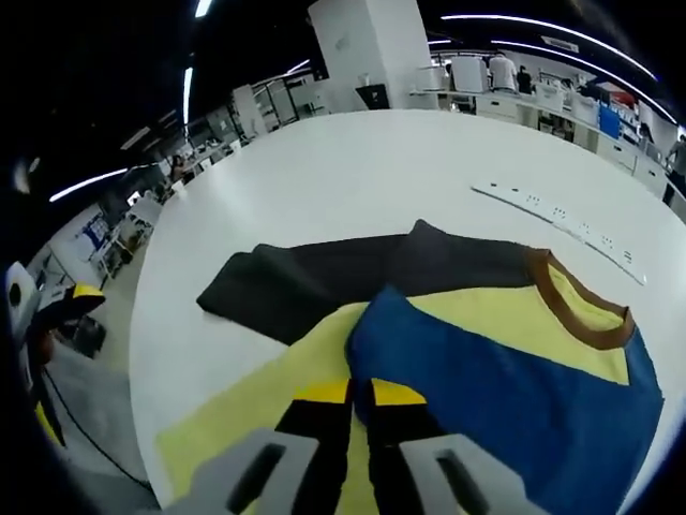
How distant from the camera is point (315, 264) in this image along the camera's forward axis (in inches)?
9.00

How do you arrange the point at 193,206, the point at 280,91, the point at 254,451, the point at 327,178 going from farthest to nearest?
the point at 280,91 → the point at 193,206 → the point at 327,178 → the point at 254,451

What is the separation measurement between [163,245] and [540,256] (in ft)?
2.48

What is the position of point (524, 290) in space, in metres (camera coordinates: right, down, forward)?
(0.143, 0.014, 0.150)

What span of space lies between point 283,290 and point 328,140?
60.9 cm

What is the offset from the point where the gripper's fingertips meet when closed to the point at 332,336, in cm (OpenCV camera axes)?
(-2.6, -1.2, 2.2)

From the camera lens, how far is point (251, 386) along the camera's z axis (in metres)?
0.15

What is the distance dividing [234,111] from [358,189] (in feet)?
21.15

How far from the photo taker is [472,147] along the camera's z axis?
1.245 ft

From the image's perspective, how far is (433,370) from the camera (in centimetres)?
12.9

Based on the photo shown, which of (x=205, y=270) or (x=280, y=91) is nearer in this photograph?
(x=205, y=270)

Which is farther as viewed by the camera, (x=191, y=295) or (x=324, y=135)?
(x=324, y=135)

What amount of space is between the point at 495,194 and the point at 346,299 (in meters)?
0.24

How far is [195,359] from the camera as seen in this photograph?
0.599 ft

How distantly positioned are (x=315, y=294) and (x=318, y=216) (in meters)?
0.14

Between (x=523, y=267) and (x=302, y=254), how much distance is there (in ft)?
0.74

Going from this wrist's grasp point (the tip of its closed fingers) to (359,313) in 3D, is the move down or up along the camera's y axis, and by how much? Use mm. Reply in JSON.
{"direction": "up", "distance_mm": 27}

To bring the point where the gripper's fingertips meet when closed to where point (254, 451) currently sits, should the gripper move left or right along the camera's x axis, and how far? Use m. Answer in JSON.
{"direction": "left", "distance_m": 0.040}

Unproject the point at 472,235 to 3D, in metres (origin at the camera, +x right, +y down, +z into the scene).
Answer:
(0.123, -0.039, 0.211)

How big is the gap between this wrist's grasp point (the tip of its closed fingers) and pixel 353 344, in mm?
19

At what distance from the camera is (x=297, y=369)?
0.15 meters

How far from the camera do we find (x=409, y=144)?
444 millimetres

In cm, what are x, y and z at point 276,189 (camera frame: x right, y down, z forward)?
(-16.3, -17.4, 42.3)

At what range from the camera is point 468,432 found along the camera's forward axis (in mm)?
96

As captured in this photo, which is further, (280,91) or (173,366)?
(280,91)

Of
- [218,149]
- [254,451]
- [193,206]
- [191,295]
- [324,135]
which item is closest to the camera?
[254,451]

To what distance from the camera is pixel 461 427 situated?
100mm
